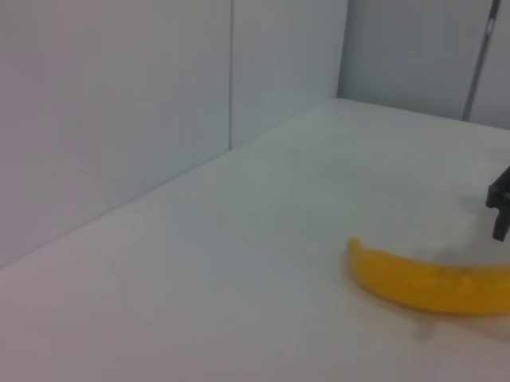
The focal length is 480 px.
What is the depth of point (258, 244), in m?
0.472
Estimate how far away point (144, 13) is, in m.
0.474
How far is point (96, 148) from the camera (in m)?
0.474
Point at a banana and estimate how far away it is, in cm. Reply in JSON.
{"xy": [417, 284], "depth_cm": 38.8}
